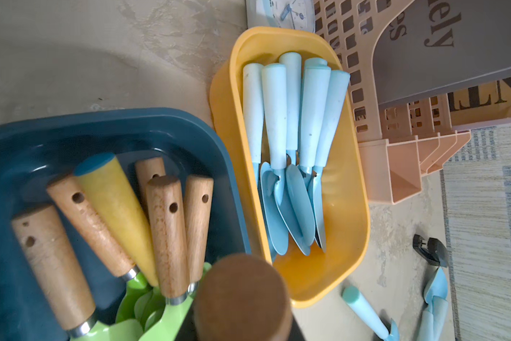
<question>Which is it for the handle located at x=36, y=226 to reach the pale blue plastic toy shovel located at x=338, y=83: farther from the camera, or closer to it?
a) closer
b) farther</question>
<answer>b</answer>
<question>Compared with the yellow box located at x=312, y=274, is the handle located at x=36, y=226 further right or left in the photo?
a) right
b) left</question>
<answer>b</answer>
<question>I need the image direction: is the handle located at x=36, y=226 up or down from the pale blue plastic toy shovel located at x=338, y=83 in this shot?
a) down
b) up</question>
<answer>a</answer>
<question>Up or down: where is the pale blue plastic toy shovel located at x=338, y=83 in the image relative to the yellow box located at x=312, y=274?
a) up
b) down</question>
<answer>a</answer>
